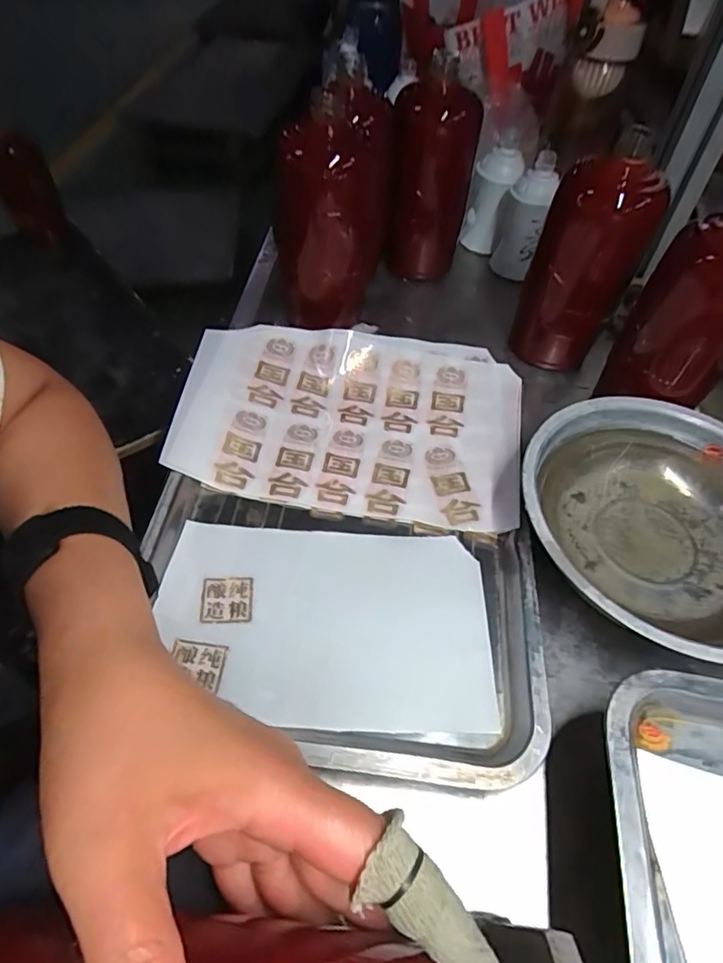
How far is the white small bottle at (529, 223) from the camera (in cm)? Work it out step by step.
Endpoints: (547, 149), (500, 277)
Real size ≈ 15.5 cm
Size in the image = √((547 - 500)² + (277 - 149)²) = 136 px
Focal length ≈ 540 px
Distance = focal length × real size / size in the image = 540 × 15.5 / 136 = 61.5 cm
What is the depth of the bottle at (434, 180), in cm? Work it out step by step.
Endpoints: (443, 50), (427, 282)
Real size ≈ 24.2 cm
Size in the image = √((443 - 427)² + (282 - 50)²) = 233 px
Distance = focal length × real size / size in the image = 540 × 24.2 / 233 = 56.1 cm
